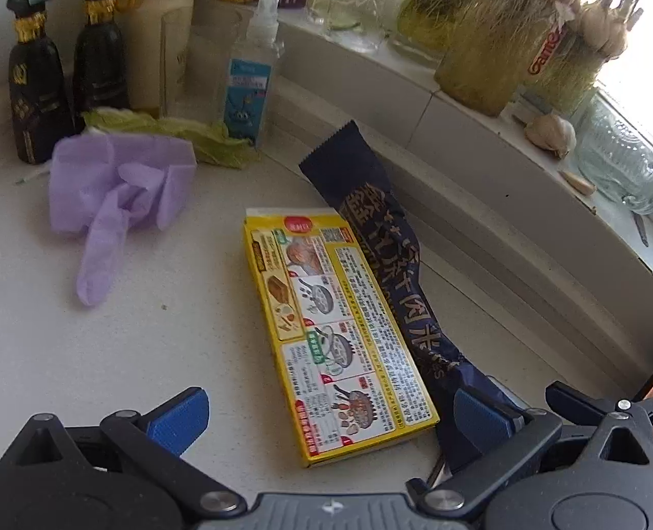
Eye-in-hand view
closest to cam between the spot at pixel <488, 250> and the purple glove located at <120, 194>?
The purple glove located at <120, 194>
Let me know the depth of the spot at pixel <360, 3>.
25.4cm
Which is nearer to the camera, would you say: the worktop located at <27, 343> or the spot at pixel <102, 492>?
The spot at pixel <102, 492>
